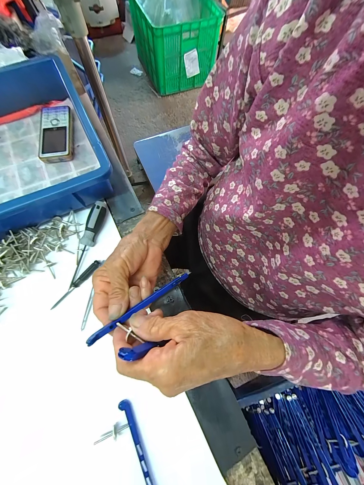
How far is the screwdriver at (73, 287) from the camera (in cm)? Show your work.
Opposite edges: (51, 307), (100, 260)
Real size across the view: about 10.5 cm
Size in pixels = sqrt((100 - 51)^2 + (307 - 260)^2) = 68 px
Focal length: about 180 px
Distance = focal length * real size / size in pixels = 180 * 10.5 / 68 = 27.8 cm
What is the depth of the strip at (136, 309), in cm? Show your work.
Opposite edges: (86, 343), (188, 273)
Real size across the view: about 13.1 cm
Size in pixels = sqrt((188 - 86)^2 + (343 - 273)^2) = 124 px
Distance = focal length * real size / size in pixels = 180 * 13.1 / 124 = 19.0 cm
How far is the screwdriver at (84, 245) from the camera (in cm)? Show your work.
Opposite edges: (102, 201), (70, 287)
Real size across the view: about 14.8 cm
Size in pixels = sqrt((102 - 70)^2 + (287 - 201)^2) = 92 px
Distance = focal length * real size / size in pixels = 180 * 14.8 / 92 = 29.0 cm
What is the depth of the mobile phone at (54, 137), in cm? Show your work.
Opposite edges: (55, 106), (55, 163)
Real size across the view: about 11.1 cm
Size in pixels = 163 - 106 = 57 px
Distance = focal length * real size / size in pixels = 180 * 11.1 / 57 = 35.1 cm
